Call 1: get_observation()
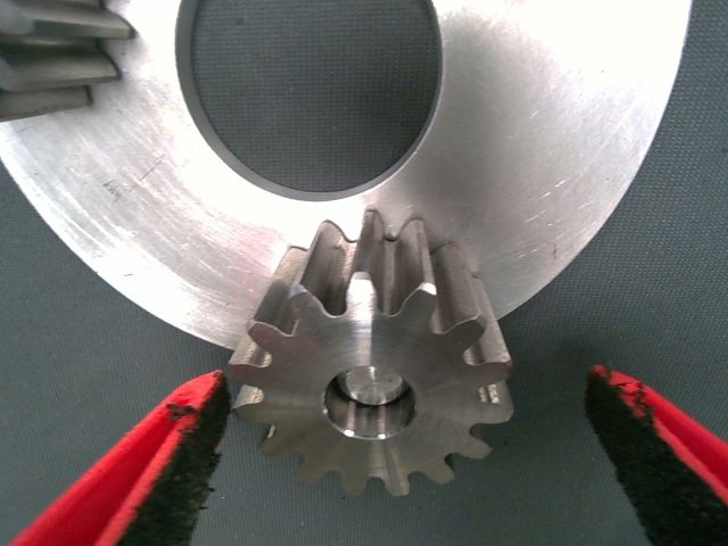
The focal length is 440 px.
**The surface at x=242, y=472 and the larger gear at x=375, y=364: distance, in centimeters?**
They're about 9.2 centimeters apart.

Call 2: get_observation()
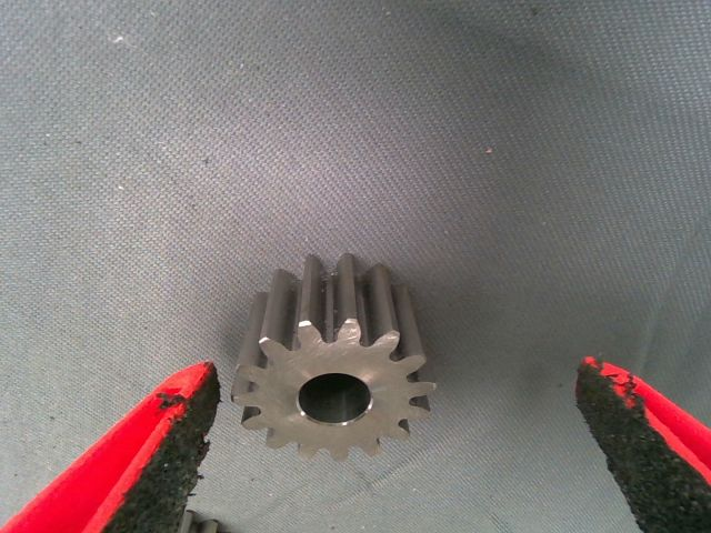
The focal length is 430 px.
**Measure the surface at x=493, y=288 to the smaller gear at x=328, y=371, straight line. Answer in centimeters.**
Around 4.8 centimeters.

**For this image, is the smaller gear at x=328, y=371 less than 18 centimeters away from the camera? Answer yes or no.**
Yes.

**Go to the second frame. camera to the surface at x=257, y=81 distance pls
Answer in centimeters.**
Roughly 7.9 centimeters from the viewpoint.

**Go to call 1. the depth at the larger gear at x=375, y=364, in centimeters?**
Around 7.6 centimeters.

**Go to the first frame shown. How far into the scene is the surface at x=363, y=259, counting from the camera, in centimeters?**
Somewhere near 7.7 centimeters.

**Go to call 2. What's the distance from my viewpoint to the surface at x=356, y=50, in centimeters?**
It's 7.7 centimeters away.

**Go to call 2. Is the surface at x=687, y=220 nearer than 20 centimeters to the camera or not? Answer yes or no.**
Yes.

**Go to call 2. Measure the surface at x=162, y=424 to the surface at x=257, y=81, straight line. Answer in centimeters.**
My estimate is 6.4 centimeters.

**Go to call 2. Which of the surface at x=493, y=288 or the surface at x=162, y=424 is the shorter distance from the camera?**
The surface at x=162, y=424 is nearer the lens.

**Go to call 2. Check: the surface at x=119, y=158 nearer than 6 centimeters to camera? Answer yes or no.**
No.

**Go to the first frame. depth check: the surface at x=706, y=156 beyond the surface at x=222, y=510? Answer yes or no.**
No.

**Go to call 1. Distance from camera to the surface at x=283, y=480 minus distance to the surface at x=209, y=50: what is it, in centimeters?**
It's 5.6 centimeters farther away.

